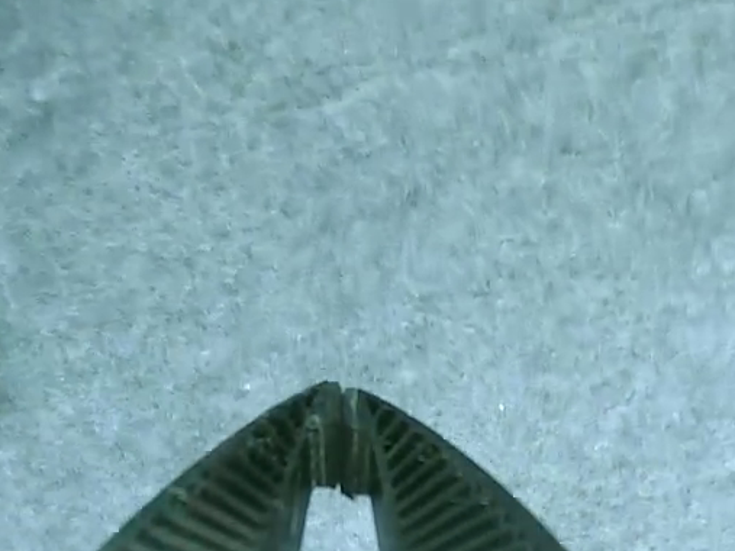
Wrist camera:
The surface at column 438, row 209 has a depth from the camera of 220 mm.
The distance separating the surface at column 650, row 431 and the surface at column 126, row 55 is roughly 224 mm.
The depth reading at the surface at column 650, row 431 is 240 mm.
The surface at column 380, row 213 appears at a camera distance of 222 mm.
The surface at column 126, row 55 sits 214 mm from the camera.
